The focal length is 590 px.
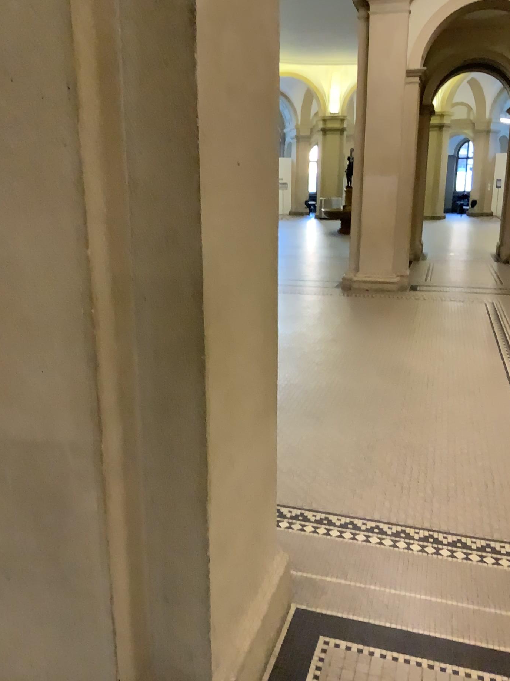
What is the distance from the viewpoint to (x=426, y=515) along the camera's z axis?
2932 millimetres

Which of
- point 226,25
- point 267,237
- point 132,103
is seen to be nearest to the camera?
point 132,103

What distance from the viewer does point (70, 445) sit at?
4.47 ft

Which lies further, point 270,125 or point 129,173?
point 270,125

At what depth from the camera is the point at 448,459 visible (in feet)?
11.5

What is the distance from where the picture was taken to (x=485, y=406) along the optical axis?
4297mm

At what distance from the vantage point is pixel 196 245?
1355 mm

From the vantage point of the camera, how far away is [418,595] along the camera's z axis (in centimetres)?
236

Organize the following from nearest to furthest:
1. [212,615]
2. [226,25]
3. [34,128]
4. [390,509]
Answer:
1. [34,128]
2. [226,25]
3. [212,615]
4. [390,509]

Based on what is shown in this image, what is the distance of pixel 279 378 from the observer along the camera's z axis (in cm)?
483

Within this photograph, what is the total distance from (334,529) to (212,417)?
1.54m

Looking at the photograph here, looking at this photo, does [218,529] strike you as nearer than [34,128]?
No

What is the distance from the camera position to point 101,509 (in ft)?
4.55

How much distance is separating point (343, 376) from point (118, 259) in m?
3.80

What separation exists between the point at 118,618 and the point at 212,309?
0.80m

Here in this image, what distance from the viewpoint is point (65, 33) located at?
3.75 ft

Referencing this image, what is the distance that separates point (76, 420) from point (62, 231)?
42 centimetres

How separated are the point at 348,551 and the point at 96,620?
57.0 inches

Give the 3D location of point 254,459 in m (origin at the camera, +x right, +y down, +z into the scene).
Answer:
(0.00, 0.38, 1.91)

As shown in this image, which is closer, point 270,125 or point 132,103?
point 132,103

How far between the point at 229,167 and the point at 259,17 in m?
0.48

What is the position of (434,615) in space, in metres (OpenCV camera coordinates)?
(0.68, 1.04, 2.26)

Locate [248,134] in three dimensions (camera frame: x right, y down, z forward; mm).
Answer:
(-17, -566, 1617)
